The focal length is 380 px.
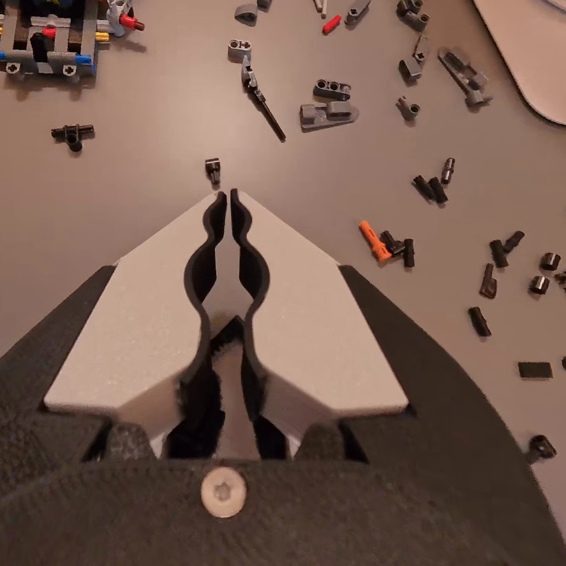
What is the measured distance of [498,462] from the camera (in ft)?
0.219

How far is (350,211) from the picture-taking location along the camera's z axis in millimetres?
229

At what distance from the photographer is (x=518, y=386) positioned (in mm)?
234

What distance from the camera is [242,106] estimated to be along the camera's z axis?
0.224 m

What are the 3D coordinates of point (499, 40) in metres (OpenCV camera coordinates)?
(0.145, -0.168, 0.260)

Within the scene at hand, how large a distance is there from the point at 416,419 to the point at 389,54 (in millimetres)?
256

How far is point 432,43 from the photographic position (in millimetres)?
255

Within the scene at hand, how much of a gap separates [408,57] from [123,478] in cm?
28.7

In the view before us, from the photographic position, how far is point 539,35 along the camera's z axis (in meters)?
0.267

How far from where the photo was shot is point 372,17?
24.9cm

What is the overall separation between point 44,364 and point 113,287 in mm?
22

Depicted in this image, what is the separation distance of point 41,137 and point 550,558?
0.255m

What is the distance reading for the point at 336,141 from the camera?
23.3 cm

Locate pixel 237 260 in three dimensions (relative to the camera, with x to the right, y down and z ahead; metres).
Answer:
(-0.027, -0.015, 0.213)

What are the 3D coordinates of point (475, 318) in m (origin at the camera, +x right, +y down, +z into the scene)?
(0.102, 0.015, 0.231)

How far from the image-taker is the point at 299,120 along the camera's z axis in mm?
230
